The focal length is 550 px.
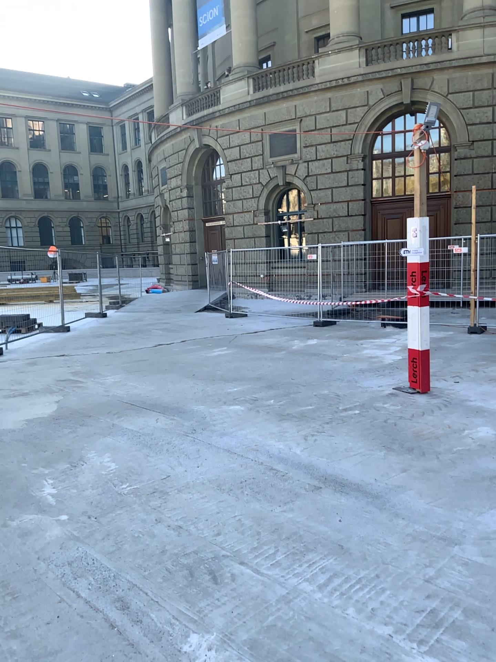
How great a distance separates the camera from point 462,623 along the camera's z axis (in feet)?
7.84

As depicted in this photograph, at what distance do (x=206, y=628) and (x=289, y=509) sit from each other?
3.96ft

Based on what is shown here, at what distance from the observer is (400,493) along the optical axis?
3680mm

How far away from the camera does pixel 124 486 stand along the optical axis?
3881 millimetres

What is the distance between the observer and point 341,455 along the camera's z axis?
441 centimetres

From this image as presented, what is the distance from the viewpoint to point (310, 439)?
4781 mm

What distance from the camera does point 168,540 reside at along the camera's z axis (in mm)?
3127

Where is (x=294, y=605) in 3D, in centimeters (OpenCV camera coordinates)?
(22, 129, 253)

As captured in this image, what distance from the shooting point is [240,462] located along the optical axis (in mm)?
4297

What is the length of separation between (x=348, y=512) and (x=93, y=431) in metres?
2.55

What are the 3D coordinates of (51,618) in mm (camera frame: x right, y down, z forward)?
(-876, 1319, 2465)

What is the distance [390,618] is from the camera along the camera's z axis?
2430mm

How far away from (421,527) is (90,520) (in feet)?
6.55

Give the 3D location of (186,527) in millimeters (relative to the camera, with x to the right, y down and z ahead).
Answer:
(-363, 1214, 3275)

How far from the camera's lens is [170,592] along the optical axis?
2.64 metres
